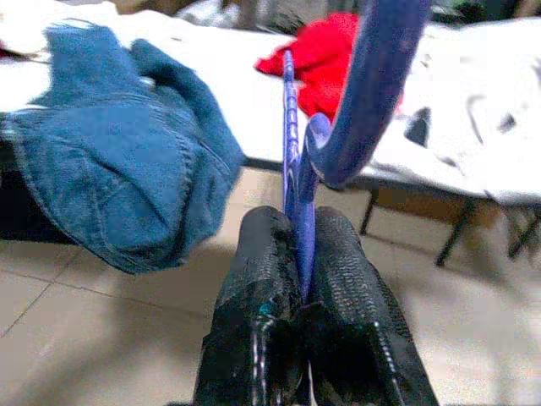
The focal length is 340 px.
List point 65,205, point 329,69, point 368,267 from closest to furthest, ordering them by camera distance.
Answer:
point 368,267 → point 65,205 → point 329,69

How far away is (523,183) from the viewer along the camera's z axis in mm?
369

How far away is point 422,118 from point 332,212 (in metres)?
0.389

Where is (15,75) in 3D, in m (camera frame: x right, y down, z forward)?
(-0.399, -0.195, 0.533)

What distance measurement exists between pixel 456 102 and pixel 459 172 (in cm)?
9.8

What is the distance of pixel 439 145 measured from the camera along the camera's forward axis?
0.395 m

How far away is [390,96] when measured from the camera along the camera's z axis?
4.7 cm

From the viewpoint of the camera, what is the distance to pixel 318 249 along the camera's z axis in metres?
0.071

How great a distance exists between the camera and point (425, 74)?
0.486 metres

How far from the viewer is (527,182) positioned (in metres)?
0.371

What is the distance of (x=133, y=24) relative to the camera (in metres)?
0.734

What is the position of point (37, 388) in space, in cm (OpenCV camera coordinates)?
(-56.4, 45.6, 82.9)

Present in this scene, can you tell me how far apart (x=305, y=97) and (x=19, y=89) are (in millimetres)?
411

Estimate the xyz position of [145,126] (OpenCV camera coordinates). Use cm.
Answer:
(-9.6, -5.7, 26.3)

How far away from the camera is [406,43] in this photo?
0.139 ft

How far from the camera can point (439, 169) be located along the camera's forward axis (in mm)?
388

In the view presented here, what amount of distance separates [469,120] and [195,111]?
318mm

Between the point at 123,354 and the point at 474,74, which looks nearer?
the point at 474,74

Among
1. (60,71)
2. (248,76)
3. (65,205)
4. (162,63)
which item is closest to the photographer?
(65,205)

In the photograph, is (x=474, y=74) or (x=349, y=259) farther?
(x=474, y=74)

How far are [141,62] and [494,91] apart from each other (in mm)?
431

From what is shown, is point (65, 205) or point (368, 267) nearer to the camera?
point (368, 267)
